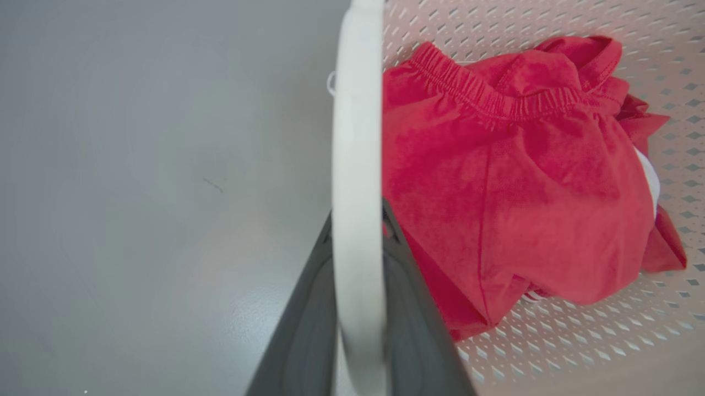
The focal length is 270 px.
0.073 m: is pixel (x=472, y=155) farther than that from the camera?
(A) Yes
(B) No
A
Next: pixel (x=548, y=26) or pixel (x=170, y=242), which is closer to the camera?
(A) pixel (x=548, y=26)
(B) pixel (x=170, y=242)
A
Measure the straight-line distance from pixel (x=416, y=141) to pixel (x=170, y=242).
(A) 0.095 m
(B) 0.196 m
B
How far is pixel (x=102, y=314) from pixel (x=548, y=26)?
(A) 0.725 m
(B) 0.379 m
B
